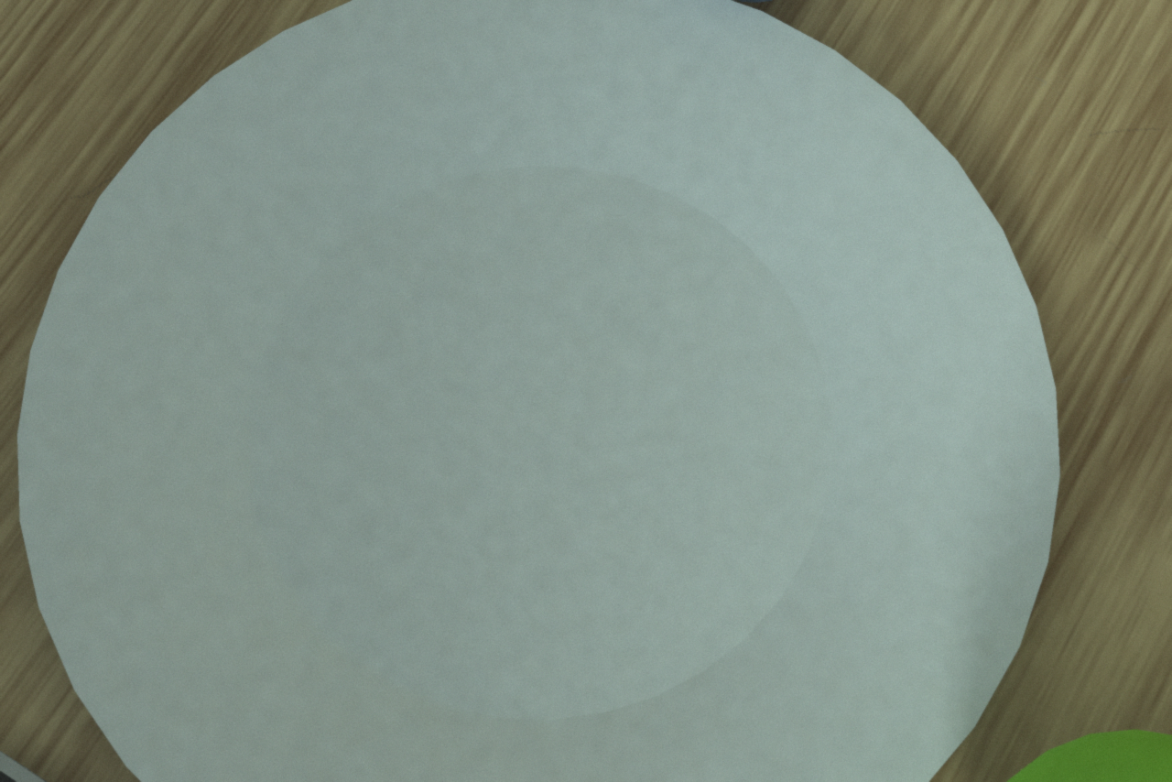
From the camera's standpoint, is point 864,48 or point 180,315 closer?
point 180,315

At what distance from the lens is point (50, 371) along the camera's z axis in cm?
46.9

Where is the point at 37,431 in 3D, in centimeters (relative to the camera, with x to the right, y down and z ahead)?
(-13.7, 1.0, 46.3)

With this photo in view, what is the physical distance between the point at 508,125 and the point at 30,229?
132mm

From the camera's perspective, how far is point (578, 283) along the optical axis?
0.490 m

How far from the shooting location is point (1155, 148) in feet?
1.665

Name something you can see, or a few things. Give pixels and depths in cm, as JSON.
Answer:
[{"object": "plate", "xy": [538, 413], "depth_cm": 47.7}]

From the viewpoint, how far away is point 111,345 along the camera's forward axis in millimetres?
474

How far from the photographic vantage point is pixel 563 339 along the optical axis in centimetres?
48.4

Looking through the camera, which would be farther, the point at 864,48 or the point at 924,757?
the point at 864,48

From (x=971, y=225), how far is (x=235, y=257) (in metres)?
0.192

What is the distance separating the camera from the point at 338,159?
1.629 feet

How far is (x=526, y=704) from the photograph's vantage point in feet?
1.480

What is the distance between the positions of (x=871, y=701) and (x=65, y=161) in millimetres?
259

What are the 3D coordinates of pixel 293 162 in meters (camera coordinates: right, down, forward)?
(-0.078, -0.061, 0.495)

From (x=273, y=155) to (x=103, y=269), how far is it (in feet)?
0.177

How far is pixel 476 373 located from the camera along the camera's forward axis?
481mm

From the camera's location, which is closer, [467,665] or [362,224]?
[467,665]
